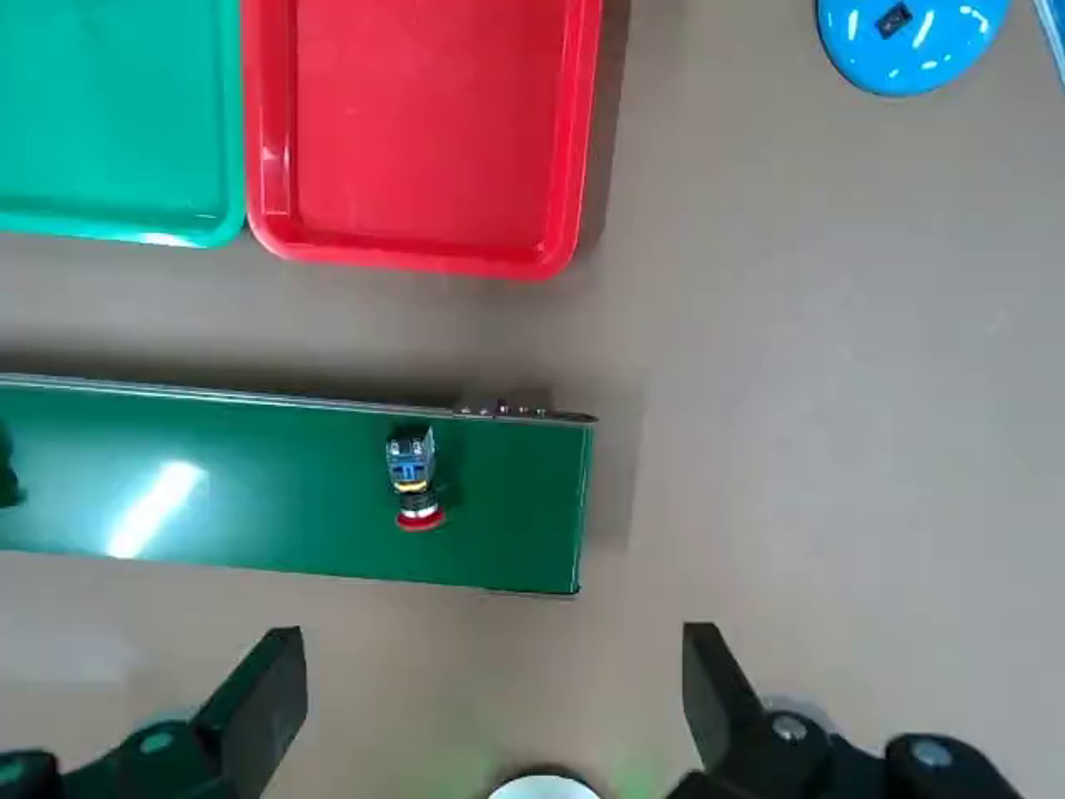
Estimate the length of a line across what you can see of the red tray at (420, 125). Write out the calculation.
Actual size: about 26.1 cm
Edges: (247, 139), (586, 139)
Apparent size = 586 - 247 = 339 px
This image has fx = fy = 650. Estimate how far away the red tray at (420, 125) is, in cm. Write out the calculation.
Depth = focal length * actual size / apparent size = 650 * 26.1 / 339 = 50.0 cm
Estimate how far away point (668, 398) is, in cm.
57.5
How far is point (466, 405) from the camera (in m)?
0.53
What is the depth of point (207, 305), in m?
0.56
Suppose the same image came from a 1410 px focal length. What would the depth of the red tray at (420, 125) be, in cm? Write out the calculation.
Depth = focal length * actual size / apparent size = 1410 * 26.1 / 339 = 108.6 cm
